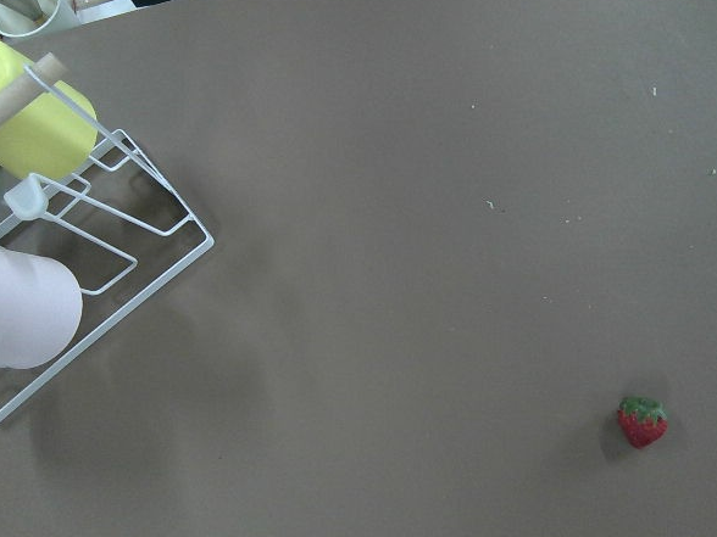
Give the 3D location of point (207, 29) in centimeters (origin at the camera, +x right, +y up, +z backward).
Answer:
(-13.5, 21.5, -51.5)

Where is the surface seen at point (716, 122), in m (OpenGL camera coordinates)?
(0.286, 0.117, -0.450)

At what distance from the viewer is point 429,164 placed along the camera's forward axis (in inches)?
18.29

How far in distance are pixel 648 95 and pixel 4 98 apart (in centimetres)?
45.7

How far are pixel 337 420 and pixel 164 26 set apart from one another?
38.4 centimetres

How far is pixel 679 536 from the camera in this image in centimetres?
38.4

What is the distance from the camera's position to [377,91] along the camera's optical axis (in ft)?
1.589

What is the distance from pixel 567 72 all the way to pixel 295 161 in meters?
0.238

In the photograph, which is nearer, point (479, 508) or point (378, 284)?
point (479, 508)

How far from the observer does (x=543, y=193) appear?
1.476 feet

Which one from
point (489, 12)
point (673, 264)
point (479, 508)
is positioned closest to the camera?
point (479, 508)

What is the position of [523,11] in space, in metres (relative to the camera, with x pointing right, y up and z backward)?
(0.142, 0.222, -0.490)

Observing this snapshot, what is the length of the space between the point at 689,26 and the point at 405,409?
39.5cm

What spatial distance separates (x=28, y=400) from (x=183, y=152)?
23.5 cm

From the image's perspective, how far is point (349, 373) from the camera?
431 mm

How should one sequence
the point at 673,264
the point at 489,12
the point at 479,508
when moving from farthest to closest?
the point at 489,12 → the point at 673,264 → the point at 479,508

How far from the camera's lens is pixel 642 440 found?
0.383 meters

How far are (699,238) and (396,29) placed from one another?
0.300 meters

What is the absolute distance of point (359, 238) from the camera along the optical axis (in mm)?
456

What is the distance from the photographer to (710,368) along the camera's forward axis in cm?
40.8

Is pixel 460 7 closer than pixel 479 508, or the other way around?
pixel 479 508

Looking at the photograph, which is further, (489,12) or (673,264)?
(489,12)

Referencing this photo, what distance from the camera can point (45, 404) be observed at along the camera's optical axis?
44.7cm
